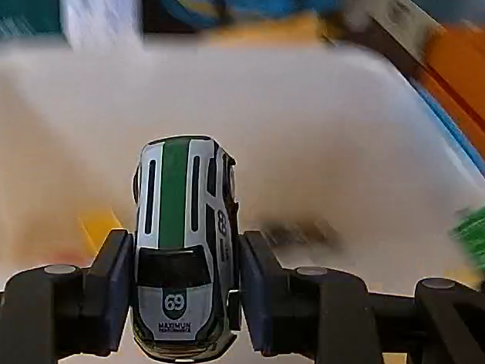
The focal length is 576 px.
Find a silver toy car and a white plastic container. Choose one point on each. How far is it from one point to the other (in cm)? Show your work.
Silver toy car: at (183, 246), depth ≈ 13.1 cm
White plastic container: at (32, 123), depth ≈ 34.4 cm
Gap in the image plane ≈ 9.7 cm
Depth gap = 34.4 - 13.1 = 21.3 cm
Total distance = sqrt(gap in the image plane^2 + depth gap^2) = sqrt(9.7^2 + 21.3^2) = 23.4 cm
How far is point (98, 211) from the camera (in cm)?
39.1
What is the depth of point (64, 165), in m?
0.37
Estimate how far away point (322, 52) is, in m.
0.37
